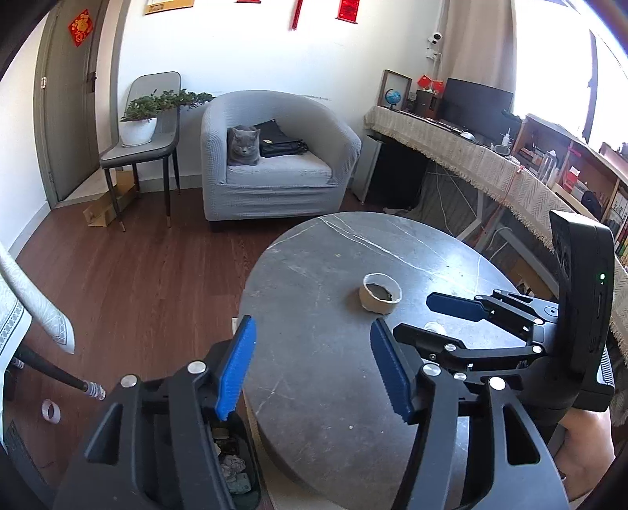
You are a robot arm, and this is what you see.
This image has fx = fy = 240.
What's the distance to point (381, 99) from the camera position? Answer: Roughly 139.1 centimeters.
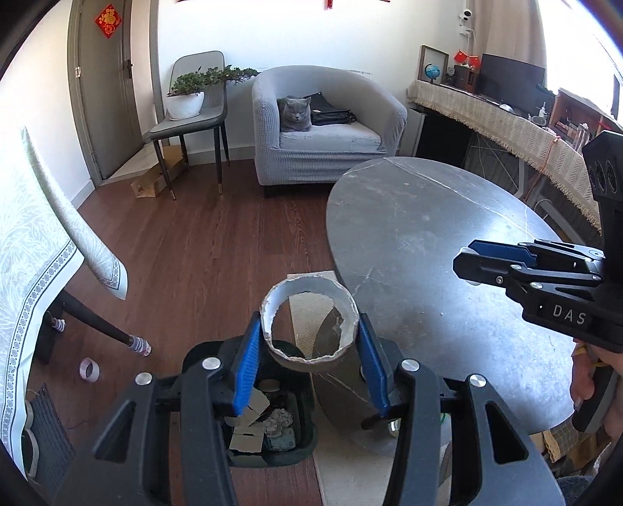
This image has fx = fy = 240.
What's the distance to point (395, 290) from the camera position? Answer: Roughly 18.6 centimeters.
